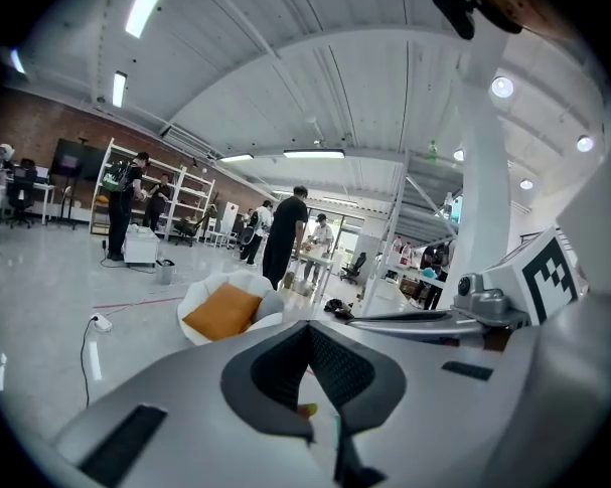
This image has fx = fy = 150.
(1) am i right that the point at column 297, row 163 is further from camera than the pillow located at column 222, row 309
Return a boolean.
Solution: true
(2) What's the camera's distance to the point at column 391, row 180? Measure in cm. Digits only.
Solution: 313.1
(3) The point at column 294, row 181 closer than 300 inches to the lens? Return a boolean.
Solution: true
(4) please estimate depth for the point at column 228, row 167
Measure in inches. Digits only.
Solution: 195.7
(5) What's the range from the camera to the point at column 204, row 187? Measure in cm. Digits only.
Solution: 434.4
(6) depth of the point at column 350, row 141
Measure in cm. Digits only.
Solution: 233.7
